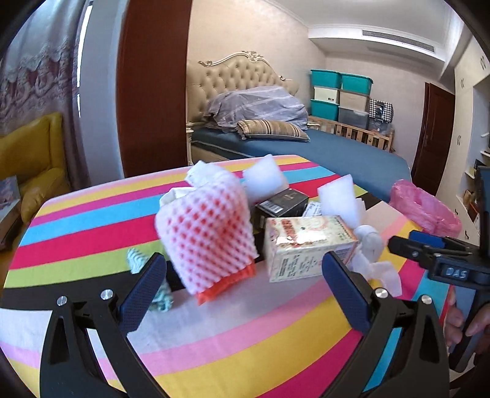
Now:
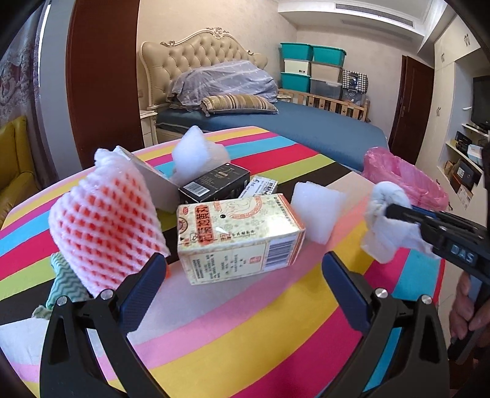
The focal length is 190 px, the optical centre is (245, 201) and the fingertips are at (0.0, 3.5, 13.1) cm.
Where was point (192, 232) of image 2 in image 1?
[284, 238]
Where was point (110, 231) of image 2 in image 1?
[217, 234]
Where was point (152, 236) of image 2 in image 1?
[247, 239]
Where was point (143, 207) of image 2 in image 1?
[246, 217]
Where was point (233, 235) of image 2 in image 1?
[313, 241]
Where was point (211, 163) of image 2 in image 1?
[280, 187]
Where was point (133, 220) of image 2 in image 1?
[235, 225]
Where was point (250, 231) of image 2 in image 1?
[324, 239]
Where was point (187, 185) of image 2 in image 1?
[263, 203]
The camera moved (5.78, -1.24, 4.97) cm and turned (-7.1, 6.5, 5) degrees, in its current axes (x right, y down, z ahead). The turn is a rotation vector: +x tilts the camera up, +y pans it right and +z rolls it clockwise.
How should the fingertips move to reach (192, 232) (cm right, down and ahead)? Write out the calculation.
Same point in image 1: (284, 238)
Lens distortion: small
Without the rotation = (284, 238) rotated by (7.1, -6.5, -5) degrees = (263, 211)
Disparity in x = 263 - 192 = 71 px
Pixels from centre = 263 - 245 = 18 px
Depth = (focal length * move right - pixels from centre * move ahead) / disparity = (190 * 5.78 - 18 * 4.97) / 71 = (1098.2 - 89.46) / 71 = 1008.74 / 71 = 14.2 cm
Right of the camera: about -4.1 cm
Down from the camera: about 2.4 cm
From the fingertips = (right, down, depth) - fingertips = (-4.1, 2.4, 14.2) - (0.0, 3.5, 13.1) = (-4.1, -1.1, 1.1) cm
Is that point where the fingertips would close? maybe
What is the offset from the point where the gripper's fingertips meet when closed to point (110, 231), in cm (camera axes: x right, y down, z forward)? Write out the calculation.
Same point in image 1: (217, 234)
Lens distortion: too large to triangulate
Depth by eye: about 10.8 cm
Right of the camera: about -9.5 cm
Down from the camera: about 2.1 cm
From the fingertips = (right, down, depth) - fingertips = (-9.5, 2.1, 10.8) - (0.0, 3.5, 13.1) = (-9.5, -1.4, -2.3) cm
Is that point where the fingertips would close? no
